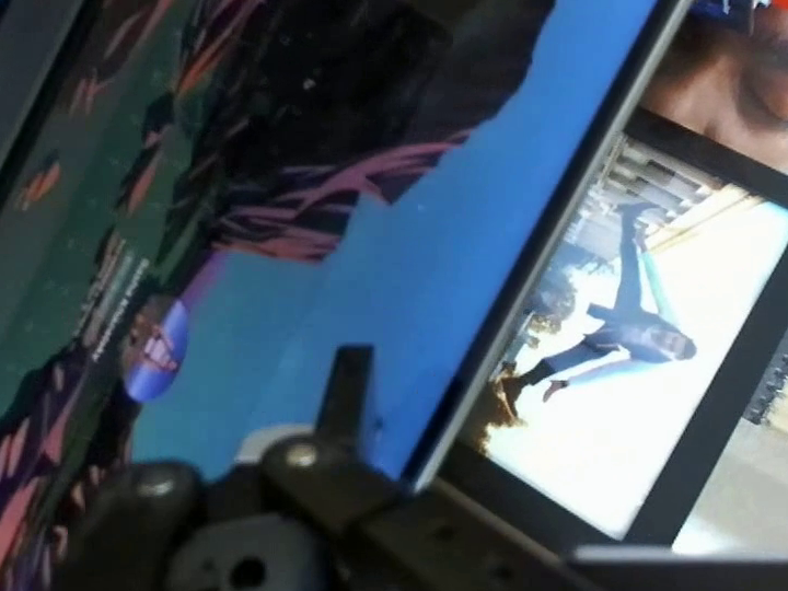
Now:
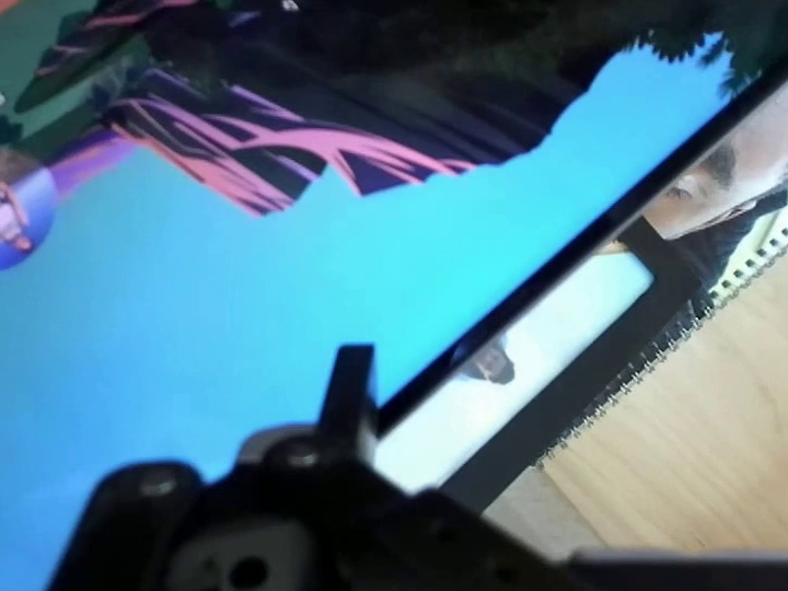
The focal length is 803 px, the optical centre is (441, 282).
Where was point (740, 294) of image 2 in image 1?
out of view
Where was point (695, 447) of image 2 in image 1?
out of view
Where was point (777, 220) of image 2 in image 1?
out of view
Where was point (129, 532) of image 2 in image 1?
on the gripper
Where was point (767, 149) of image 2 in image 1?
out of view
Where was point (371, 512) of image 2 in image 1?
on the gripper
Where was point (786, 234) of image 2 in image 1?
out of view
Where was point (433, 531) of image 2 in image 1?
on the gripper
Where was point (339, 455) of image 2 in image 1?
on the gripper
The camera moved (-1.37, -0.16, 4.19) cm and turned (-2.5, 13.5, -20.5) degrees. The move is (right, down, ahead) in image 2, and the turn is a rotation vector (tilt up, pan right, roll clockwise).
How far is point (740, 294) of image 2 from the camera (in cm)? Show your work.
Same point in image 1: out of view, so can't triangulate
Depth by eye ≈ 41.0 cm
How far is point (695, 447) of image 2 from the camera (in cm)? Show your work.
Same point in image 1: out of view, so can't triangulate
Depth by eye ≈ 40.6 cm
